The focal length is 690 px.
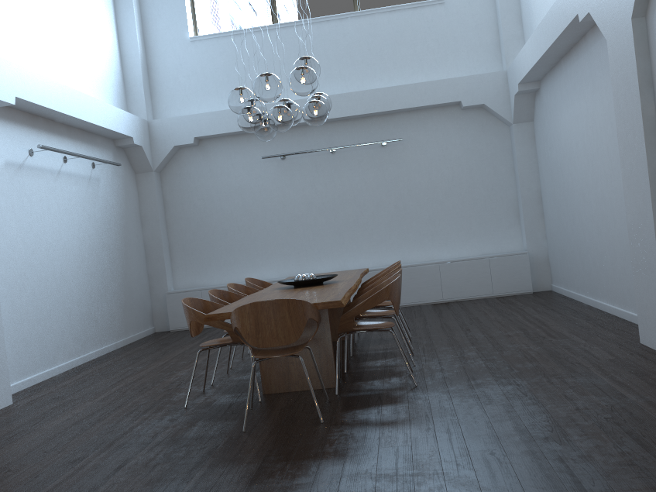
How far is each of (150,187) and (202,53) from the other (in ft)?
7.57

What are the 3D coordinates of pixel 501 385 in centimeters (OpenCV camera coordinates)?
(123, 99, 488)

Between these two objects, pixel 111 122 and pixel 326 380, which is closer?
pixel 326 380

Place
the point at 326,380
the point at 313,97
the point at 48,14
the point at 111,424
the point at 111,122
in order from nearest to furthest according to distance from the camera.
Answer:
the point at 111,424
the point at 326,380
the point at 313,97
the point at 48,14
the point at 111,122

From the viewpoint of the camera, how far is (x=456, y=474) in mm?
3261

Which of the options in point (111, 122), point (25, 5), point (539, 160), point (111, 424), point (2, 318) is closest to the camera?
point (111, 424)

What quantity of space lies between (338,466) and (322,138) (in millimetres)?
7871

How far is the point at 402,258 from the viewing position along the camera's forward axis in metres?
10.8

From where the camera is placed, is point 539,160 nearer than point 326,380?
No

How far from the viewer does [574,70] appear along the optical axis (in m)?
7.84

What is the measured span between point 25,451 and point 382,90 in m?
7.55

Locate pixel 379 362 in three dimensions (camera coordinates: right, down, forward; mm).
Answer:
(473, 1060, 6264)

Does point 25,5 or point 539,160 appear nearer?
point 25,5

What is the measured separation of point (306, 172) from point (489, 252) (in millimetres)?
3134

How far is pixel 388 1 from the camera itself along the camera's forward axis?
36.4 ft

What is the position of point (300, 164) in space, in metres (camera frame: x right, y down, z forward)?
(-0.43, -1.30, 10.95)

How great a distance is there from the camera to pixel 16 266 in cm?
721

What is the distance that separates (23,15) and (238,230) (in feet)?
14.6

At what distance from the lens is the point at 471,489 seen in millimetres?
3063

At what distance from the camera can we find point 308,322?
17.8 ft

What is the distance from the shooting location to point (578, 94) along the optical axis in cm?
780

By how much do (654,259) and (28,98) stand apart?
20.5 feet

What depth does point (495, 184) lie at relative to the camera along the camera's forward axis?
10.7 meters
